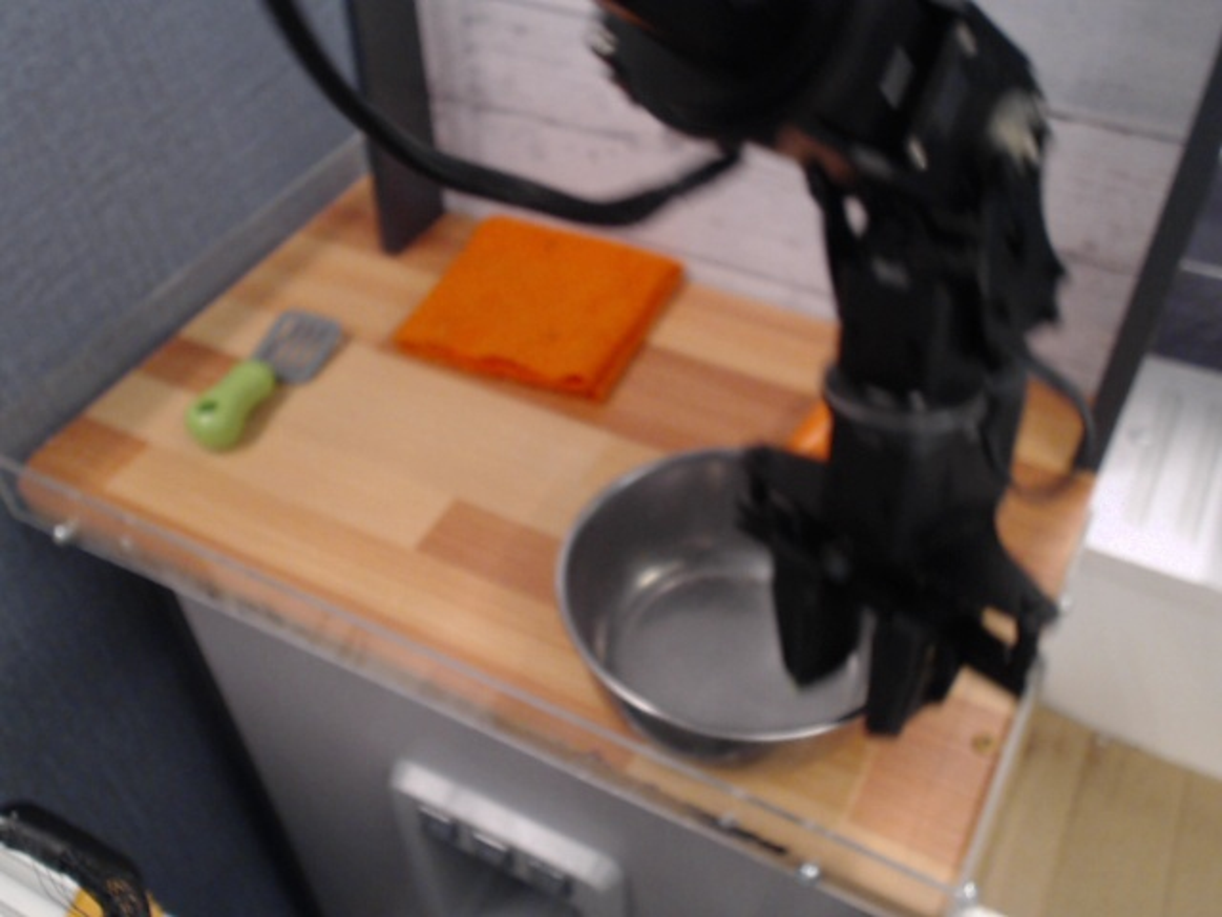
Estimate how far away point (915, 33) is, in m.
0.220
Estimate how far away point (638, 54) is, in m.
0.197
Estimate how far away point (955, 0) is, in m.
0.214
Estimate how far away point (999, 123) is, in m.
0.239
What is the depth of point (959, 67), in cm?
22.2
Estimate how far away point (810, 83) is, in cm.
18.4
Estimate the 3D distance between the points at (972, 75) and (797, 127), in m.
0.045
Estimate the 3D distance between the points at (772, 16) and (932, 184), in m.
0.067
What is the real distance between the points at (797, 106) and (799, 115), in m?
0.002
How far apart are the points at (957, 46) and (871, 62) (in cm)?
2.0
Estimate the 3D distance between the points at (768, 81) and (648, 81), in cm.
2.2
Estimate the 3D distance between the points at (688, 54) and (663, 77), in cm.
1.8
